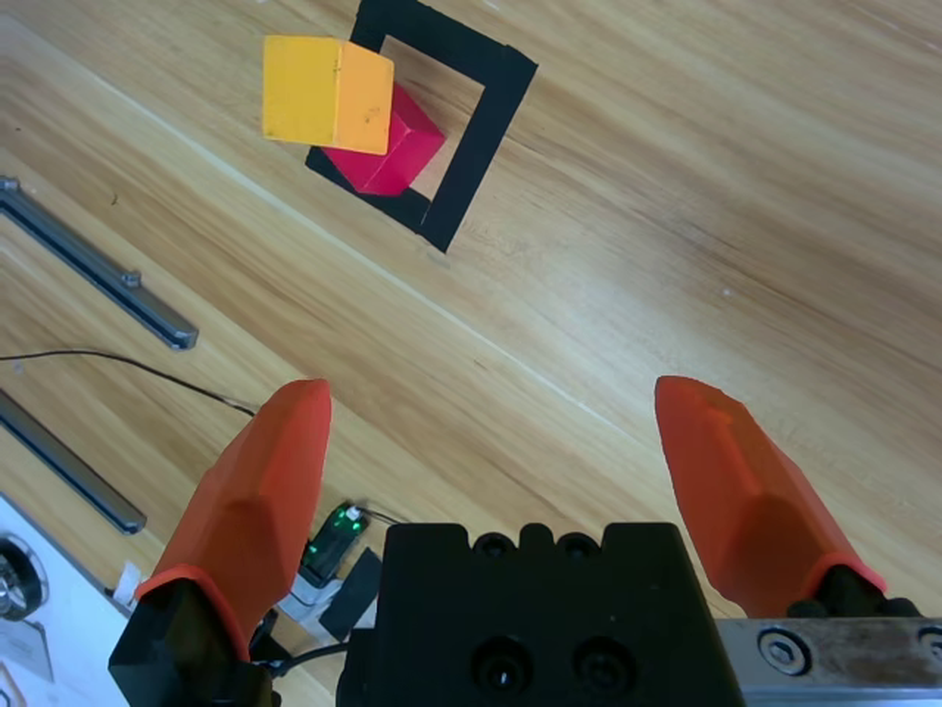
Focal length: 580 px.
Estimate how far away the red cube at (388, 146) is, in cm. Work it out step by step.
Physical span ~ 5.0 cm
Edge pixels: (351, 182), (424, 114)
Span in the image = sqrt((424 - 351)**2 + (182 - 114)**2) = 100 px
Distance from the camera = focal length * physical span / span in the image = 580 * 5.0 / 100 = 29.0 cm
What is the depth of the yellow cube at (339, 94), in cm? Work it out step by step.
Physical span ~ 5.3 cm
Edge pixels: (264, 88), (390, 99)
Span in the image = sqrt((390 - 264)**2 + (99 - 88)**2) = 126 px
Distance from the camera = focal length * physical span / span in the image = 580 * 5.3 / 126 = 24.4 cm
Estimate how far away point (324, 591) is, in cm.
40.0
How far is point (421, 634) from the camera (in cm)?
6.8
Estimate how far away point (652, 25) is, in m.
0.25
